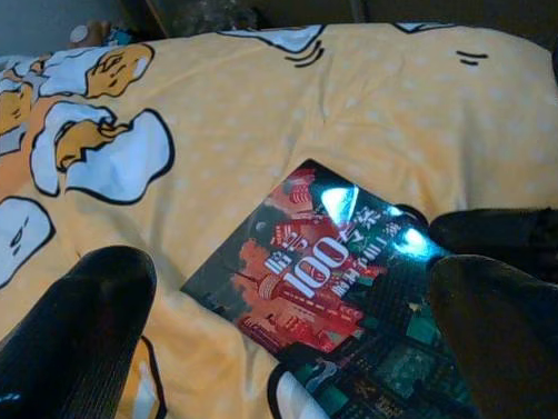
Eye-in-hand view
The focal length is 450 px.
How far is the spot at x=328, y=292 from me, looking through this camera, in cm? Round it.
29
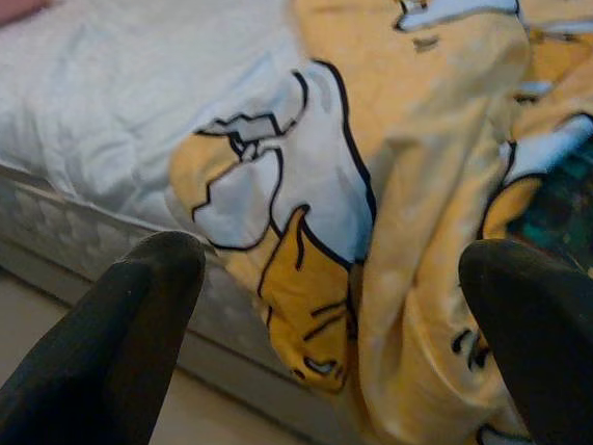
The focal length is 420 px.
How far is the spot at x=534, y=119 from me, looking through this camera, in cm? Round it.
31
